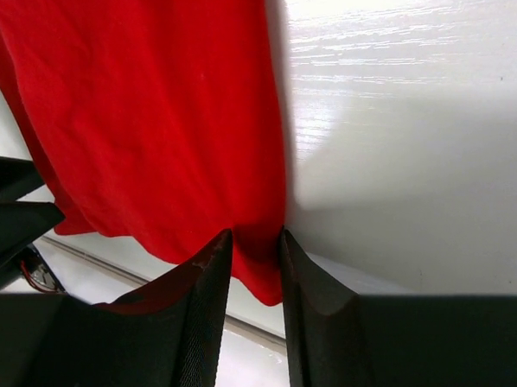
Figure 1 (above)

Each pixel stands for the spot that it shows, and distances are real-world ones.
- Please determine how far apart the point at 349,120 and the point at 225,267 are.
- Approx. 7 centimeters.
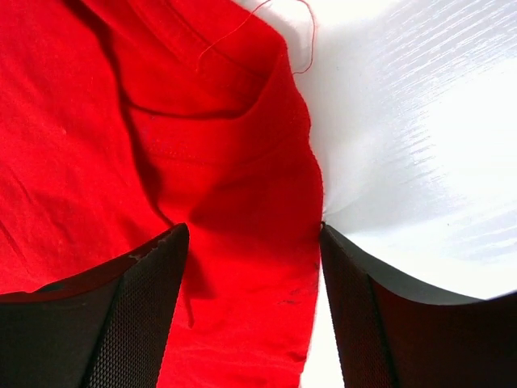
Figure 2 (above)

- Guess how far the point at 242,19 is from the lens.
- Approx. 11 centimeters.
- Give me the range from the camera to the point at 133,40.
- Approx. 12 centimeters.
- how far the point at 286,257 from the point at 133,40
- Approx. 11 centimeters.
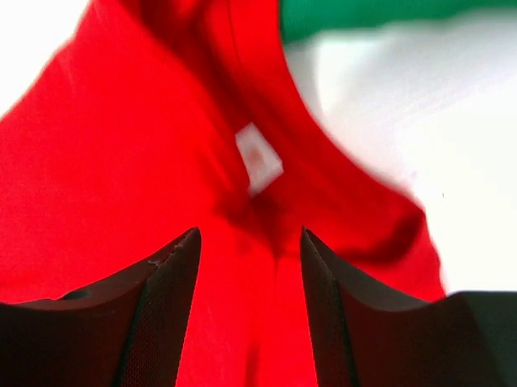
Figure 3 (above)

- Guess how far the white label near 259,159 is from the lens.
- Approx. 16 centimeters.
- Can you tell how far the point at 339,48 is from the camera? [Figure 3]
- Approx. 14 centimeters.
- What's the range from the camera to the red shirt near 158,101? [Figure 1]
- Approx. 13 centimeters.
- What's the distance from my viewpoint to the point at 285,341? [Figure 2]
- Approx. 19 centimeters.
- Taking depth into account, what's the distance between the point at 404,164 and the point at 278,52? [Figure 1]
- Approx. 5 centimeters.
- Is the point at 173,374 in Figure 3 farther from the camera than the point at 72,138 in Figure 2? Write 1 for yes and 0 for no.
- 0
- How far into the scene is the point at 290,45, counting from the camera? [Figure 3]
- Approx. 14 centimeters.
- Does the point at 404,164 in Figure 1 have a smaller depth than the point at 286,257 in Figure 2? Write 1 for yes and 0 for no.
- 1
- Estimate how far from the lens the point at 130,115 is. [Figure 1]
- Approx. 15 centimeters.
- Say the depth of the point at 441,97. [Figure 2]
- Approx. 11 centimeters.
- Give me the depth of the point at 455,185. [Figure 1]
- Approx. 9 centimeters.
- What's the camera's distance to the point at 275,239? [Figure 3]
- Approx. 17 centimeters.
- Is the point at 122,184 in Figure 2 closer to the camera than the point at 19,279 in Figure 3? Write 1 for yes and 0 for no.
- 1
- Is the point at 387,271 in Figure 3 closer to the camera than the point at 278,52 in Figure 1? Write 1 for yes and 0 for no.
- 0
